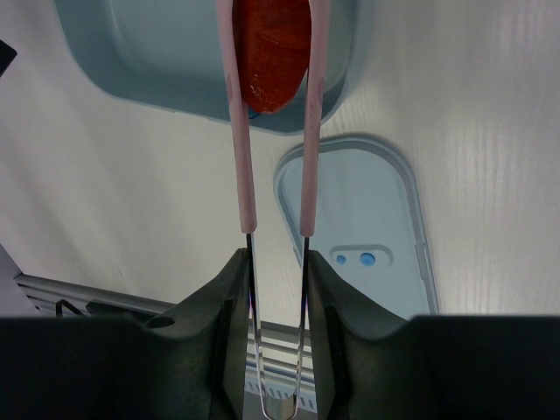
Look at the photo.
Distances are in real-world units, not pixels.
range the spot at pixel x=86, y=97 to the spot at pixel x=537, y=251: 0.362 metres
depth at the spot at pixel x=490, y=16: 0.159 metres
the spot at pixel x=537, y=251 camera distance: 0.208 metres
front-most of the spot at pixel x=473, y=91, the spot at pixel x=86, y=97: the spot at pixel x=473, y=91
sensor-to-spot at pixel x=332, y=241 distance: 0.263 metres
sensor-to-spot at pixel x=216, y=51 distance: 0.221 metres
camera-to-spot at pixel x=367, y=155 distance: 0.212 metres
